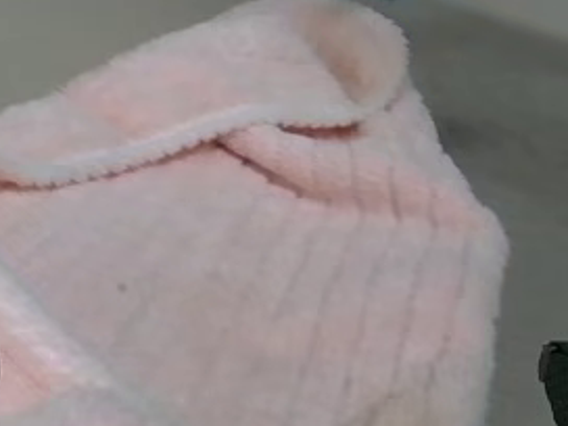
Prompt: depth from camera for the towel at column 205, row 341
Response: I'd say 183 mm.

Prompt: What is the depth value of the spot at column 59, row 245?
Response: About 199 mm.

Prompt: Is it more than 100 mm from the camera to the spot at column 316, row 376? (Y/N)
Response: Y

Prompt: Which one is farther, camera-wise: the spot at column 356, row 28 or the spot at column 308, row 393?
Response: Looks like the spot at column 356, row 28.

